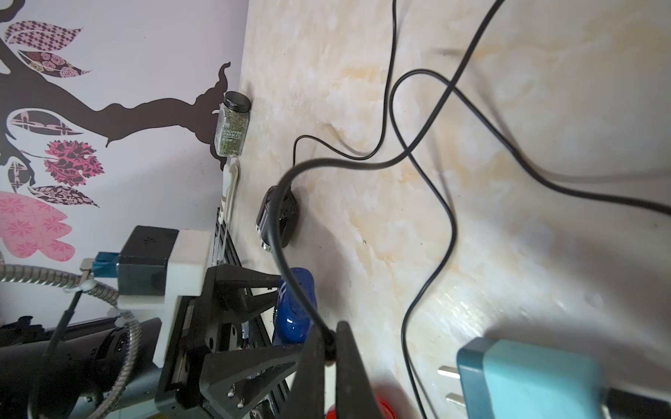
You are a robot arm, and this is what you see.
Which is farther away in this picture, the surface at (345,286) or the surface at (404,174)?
the surface at (345,286)
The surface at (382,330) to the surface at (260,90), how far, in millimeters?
361 millimeters
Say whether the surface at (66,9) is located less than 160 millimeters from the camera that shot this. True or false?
false
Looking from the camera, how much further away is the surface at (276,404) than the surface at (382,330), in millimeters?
160 millimeters
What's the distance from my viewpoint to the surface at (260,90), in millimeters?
387 millimeters
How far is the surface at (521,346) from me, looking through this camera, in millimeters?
112 millimeters
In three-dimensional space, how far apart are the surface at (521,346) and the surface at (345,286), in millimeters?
135 millimeters
